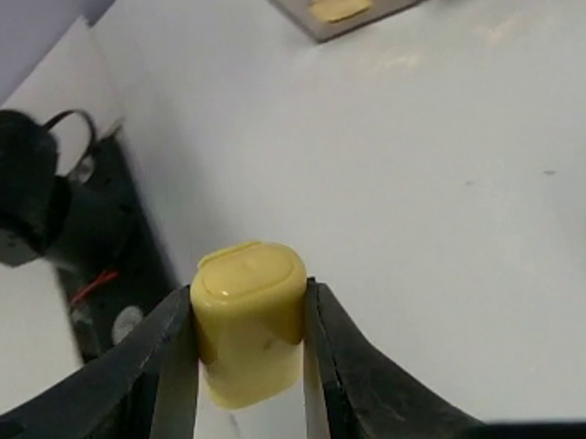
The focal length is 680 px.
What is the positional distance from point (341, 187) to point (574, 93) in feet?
0.453

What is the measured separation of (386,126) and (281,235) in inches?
3.66

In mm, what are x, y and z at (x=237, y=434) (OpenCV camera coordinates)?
(-33, 125, 393)

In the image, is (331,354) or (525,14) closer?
(331,354)

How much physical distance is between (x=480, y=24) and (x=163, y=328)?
0.329 m

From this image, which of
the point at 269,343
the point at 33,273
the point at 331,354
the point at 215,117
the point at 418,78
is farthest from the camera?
the point at 33,273

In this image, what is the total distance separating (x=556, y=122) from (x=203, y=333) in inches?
10.32

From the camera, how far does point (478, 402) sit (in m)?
0.316

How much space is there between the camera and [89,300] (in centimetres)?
50.2

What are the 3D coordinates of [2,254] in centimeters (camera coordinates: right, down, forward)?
(-18.9, 2.3, 43.4)

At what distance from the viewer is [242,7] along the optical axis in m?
0.530

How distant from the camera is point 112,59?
0.627m

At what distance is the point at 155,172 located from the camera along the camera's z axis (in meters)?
0.527

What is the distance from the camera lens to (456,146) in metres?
0.370

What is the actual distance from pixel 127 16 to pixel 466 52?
1.222 ft

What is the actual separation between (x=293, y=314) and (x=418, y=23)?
0.321 meters

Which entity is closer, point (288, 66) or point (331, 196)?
point (331, 196)

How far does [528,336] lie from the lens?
0.312 m

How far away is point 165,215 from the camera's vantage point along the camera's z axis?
50.1 centimetres

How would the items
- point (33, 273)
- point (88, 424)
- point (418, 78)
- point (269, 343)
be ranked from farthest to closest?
point (33, 273) > point (418, 78) > point (269, 343) > point (88, 424)

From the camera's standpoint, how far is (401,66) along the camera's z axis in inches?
16.20

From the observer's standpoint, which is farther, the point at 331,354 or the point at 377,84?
the point at 377,84

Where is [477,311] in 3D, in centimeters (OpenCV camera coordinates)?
(8.9, 4.4, 33.1)
